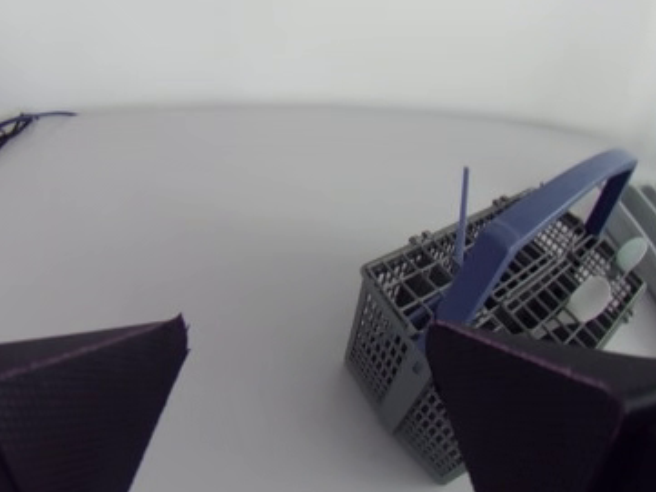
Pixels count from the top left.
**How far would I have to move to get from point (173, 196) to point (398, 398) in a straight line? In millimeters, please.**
Looks like 362 millimeters.

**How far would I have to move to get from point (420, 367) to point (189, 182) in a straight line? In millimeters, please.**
Looks like 391 millimeters.

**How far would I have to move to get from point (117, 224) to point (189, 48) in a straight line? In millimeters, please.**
Looks like 336 millimeters.

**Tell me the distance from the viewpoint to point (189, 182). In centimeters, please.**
It's 50.9 centimeters away.

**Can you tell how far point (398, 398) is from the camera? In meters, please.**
Looks like 0.272 meters.

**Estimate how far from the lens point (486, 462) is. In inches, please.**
Roughly 2.9 inches.

